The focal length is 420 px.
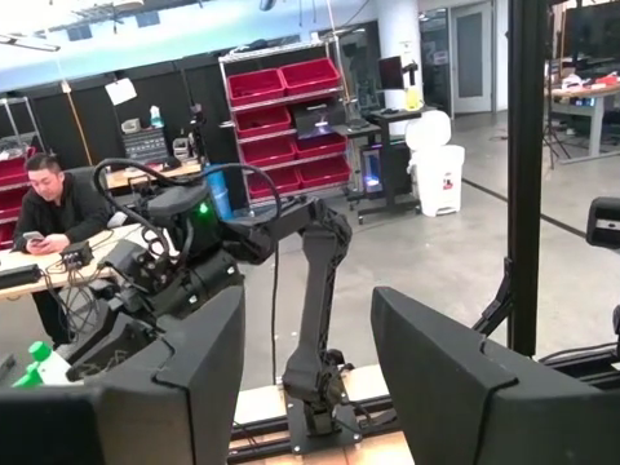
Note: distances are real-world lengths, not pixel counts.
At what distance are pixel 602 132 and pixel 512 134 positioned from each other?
19.765ft

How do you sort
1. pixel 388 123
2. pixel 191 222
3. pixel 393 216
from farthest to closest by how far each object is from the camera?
pixel 393 216 > pixel 388 123 > pixel 191 222

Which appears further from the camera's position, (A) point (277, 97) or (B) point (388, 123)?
(A) point (277, 97)

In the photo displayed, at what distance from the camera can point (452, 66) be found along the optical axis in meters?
5.616

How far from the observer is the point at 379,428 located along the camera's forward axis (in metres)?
0.766

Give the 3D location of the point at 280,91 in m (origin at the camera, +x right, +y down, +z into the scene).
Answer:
(-0.325, -1.528, 4.513)

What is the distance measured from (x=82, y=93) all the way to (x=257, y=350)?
12.228 feet

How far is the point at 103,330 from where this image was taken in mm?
407

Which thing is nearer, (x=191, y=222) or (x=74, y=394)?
(x=74, y=394)

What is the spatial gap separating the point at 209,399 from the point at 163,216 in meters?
0.383

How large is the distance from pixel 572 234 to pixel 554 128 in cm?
299.1

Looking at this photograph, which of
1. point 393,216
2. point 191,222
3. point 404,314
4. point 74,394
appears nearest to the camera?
point 74,394

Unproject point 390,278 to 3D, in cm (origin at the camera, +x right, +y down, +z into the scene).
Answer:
(58.5, 33.9, 314.4)

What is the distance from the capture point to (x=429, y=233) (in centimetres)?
383.2

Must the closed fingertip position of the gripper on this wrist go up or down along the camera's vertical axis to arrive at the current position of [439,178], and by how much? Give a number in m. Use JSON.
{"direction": "up", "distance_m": 0.520}

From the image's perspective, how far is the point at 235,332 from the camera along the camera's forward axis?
0.089 m

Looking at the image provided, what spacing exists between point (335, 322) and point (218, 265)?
91.22 inches

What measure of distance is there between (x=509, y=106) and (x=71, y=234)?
7.831 feet

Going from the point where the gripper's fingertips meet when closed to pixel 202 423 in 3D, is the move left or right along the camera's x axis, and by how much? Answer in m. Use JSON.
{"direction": "left", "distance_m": 0.018}

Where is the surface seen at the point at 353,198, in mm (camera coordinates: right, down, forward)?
(469, -382, 4751)

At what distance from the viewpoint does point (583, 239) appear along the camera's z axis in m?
3.313

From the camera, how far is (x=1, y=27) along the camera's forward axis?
3985 millimetres

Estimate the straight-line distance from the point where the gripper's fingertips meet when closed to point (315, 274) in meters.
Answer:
0.623

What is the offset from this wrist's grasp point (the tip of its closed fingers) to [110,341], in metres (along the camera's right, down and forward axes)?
(-0.194, 0.086, 0.278)

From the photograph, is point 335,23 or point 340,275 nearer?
point 340,275

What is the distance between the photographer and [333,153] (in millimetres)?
4657

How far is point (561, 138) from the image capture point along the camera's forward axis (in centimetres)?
573.0
